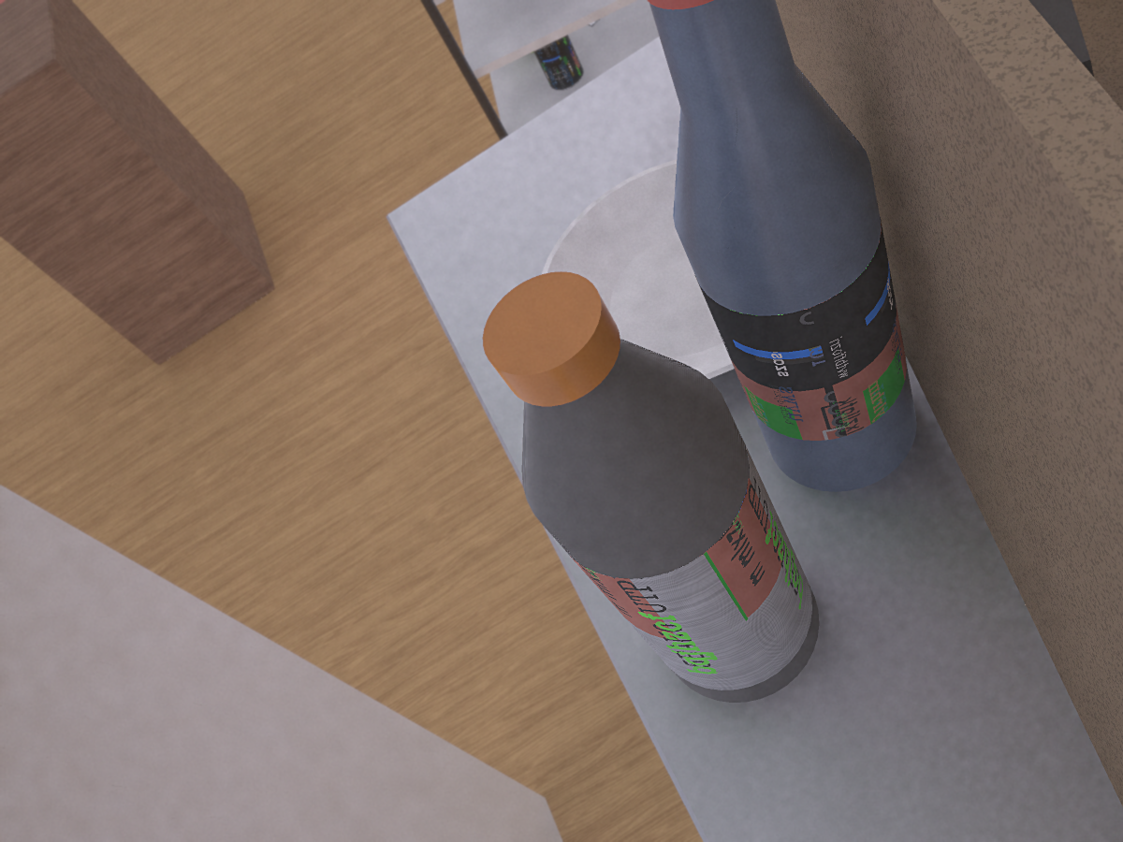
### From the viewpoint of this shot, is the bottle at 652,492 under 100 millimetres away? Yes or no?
No

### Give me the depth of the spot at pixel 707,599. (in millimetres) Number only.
277

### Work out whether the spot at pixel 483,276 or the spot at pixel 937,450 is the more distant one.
spot at pixel 483,276

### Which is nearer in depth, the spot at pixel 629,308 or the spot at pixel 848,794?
spot at pixel 848,794

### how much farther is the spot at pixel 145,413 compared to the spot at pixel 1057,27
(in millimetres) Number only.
1802

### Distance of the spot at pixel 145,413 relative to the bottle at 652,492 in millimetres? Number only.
2172

